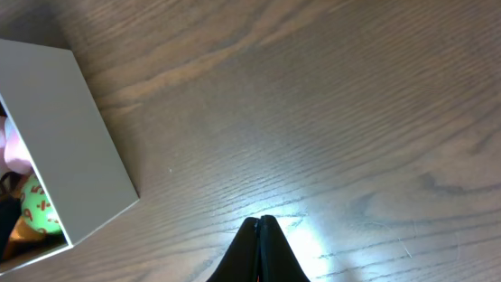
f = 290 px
> With the least rotation, the arm should get the green ball off the edge of the image. Should the camera yaw right or left?
right
> If you crop this photo from the bottom edge upward, is the green ball the last of the two to be cut away, compared with the pink toy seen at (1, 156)?
no
> For someone standing behind the camera and looking the same way, is the pink toy to their left or right?
left
> When a scanner sweeps this picture from top to bottom, does it reach the pink toy earlier than the green ball?
yes
> Because of the green ball, which side of the frame is the risky lane, right or left?
left
